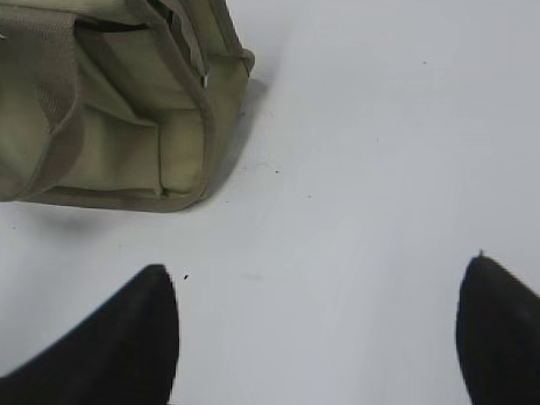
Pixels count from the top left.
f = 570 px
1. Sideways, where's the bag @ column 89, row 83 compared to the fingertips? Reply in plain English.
It's 13.3 centimetres to the left.
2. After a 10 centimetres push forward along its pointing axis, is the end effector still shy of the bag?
Yep.
